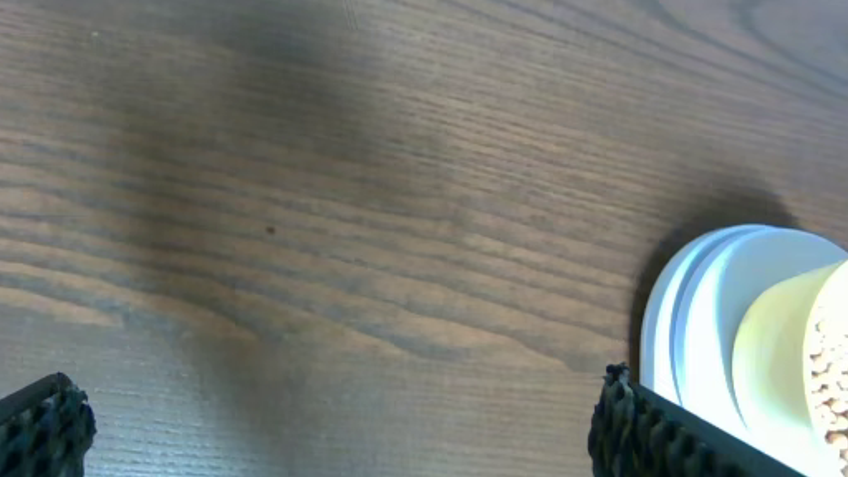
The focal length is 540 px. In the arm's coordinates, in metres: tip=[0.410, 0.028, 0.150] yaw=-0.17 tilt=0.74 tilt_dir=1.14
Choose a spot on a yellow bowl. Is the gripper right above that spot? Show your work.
Yellow bowl: pixel (828, 290)
Spot straight below the gripper: (260, 378)
Gap right in the picture: about 0.230 m
Gap up in the picture: about 0.039 m
Picture right, in the arm's axes = (cos(yaw), sin(yaw)) = (cos(-0.17), sin(-0.17)) = (0.986, -0.169)
Picture up, in the arm's axes = (-sin(yaw), cos(yaw)) = (0.169, 0.986)
Move = gap right * picture right + gap up * picture up = 0.230 * (0.986, -0.169) + 0.039 * (0.169, 0.986) = (0.233, 0.000) m
Goal = tip + move = (0.410, 0.028) + (0.233, 0.000) = (0.643, 0.028) m
Distance to move = sqrt(0.233^2 + 0.000^2) = 0.233 m
Lined up (within 0.02 m)? 0.233 >= 0.02, so no
